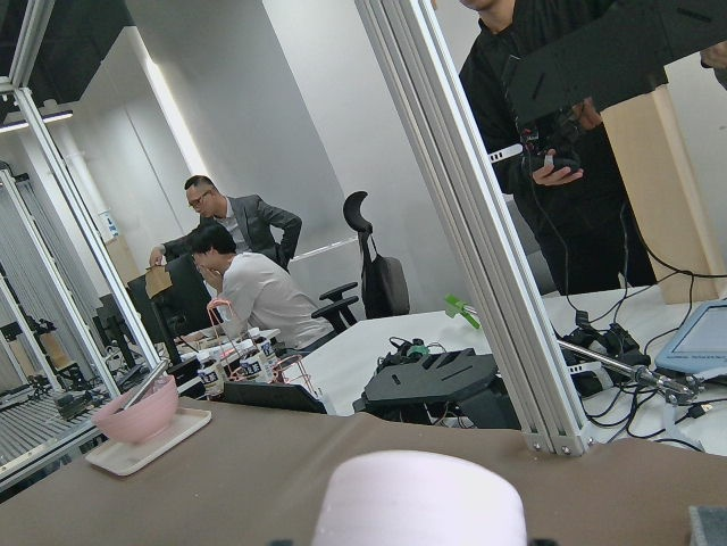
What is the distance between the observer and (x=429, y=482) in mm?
137

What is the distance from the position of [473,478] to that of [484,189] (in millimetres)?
384

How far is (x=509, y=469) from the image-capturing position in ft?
1.84

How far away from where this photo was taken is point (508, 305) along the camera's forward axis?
1.702 feet

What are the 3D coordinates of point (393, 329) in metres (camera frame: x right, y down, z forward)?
(0.089, 0.180, 1.630)

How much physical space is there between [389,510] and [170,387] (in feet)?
3.95

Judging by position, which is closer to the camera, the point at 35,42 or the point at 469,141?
the point at 469,141

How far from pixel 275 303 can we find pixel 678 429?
6.749ft

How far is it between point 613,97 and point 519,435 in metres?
0.66

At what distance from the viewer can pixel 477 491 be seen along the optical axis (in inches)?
5.43

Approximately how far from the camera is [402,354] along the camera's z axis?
108.8cm

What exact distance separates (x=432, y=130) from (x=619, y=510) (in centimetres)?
37.7

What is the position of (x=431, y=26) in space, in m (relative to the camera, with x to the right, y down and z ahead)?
(0.062, -0.227, 0.489)

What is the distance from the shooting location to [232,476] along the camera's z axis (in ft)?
2.75

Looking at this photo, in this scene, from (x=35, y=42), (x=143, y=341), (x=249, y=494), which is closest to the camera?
(x=249, y=494)

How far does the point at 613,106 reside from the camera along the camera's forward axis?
95.1 centimetres

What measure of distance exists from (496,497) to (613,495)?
0.40m

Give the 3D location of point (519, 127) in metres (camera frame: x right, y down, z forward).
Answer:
(0.323, -0.299, 1.097)

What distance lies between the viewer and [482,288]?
0.54 m

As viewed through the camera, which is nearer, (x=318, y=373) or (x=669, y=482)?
(x=669, y=482)

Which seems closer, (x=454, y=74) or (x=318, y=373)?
(x=454, y=74)

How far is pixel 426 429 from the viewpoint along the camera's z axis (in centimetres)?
72.0

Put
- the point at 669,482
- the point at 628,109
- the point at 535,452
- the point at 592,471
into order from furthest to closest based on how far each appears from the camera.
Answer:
the point at 628,109
the point at 535,452
the point at 592,471
the point at 669,482
